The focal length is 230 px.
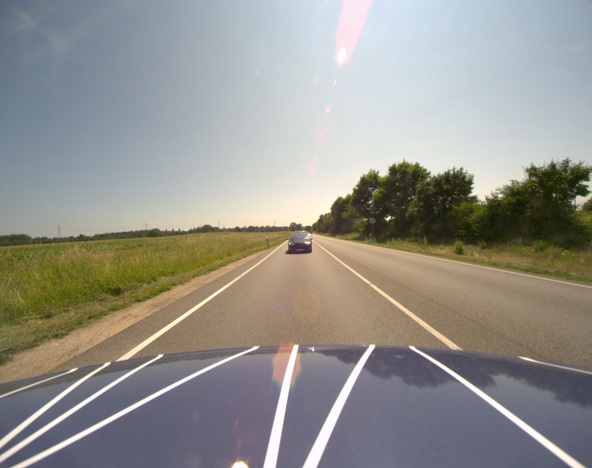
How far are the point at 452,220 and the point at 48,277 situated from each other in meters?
23.4

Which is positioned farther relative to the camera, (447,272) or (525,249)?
(525,249)

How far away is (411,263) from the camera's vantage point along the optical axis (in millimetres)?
10375

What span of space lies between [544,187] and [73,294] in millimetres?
21169

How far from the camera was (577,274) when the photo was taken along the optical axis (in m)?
7.52

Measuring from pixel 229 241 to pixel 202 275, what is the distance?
14.9 metres

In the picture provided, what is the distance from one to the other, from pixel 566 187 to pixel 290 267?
15.8m

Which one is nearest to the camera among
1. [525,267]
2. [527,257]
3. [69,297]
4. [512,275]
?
[69,297]

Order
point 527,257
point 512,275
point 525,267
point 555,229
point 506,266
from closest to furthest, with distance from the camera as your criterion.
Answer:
point 512,275, point 506,266, point 525,267, point 527,257, point 555,229

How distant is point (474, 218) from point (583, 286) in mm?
11347

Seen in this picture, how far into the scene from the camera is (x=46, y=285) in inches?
245

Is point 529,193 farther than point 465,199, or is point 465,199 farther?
point 465,199

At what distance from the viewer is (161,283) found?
8437 mm

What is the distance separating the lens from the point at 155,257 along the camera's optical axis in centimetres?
1302

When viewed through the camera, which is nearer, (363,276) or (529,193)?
(363,276)

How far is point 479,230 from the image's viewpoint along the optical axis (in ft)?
49.9

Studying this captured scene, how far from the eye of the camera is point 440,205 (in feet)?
67.3

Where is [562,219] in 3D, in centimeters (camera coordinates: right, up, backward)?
(1321, 71, -1114)

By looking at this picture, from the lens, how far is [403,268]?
9.21m

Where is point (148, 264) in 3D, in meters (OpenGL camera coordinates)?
(-6.67, -1.39, -10.27)

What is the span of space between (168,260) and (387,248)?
15.1m

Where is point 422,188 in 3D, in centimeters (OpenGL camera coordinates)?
(1239, 446, -2190)

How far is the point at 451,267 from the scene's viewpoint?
8.95 metres
